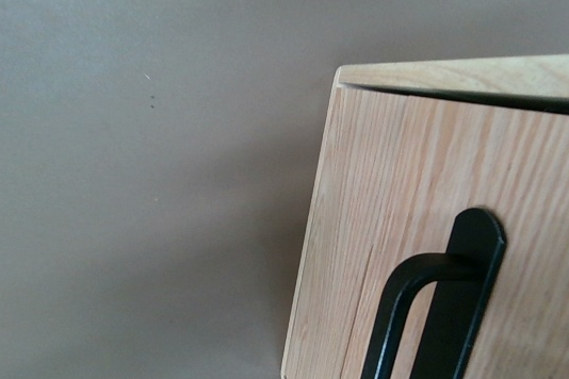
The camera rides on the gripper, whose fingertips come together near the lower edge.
How far sideways, vertically and forward or back is the handle seen at (417,286) from the tool tip (centimeters)? A rough figure will do. Format: JSON Use signs: + is right and up and forward.
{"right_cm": 6, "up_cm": 4, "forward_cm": 0}

